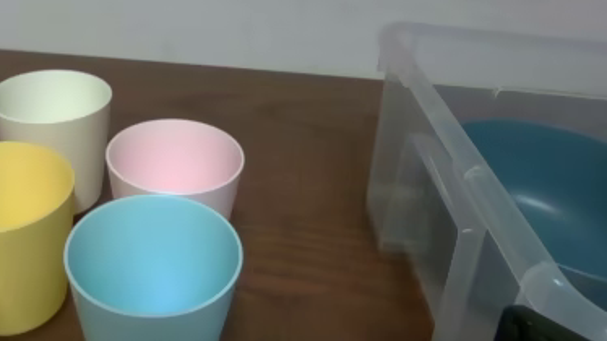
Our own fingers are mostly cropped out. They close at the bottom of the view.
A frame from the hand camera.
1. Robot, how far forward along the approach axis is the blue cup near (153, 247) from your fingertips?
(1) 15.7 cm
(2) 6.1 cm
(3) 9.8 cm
(1) 15.7 cm
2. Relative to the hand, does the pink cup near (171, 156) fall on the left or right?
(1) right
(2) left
(2) left
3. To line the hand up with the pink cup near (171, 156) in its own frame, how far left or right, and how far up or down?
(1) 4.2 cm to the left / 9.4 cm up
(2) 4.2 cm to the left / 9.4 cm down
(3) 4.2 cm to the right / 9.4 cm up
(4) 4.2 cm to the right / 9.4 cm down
(2) 4.2 cm to the left / 9.4 cm down
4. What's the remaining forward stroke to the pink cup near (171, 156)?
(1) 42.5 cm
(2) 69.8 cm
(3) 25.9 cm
(3) 25.9 cm
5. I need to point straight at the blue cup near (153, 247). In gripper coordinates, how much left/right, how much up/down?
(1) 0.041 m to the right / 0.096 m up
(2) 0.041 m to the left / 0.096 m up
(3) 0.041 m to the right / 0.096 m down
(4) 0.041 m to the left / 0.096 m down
(4) 0.041 m to the left / 0.096 m down
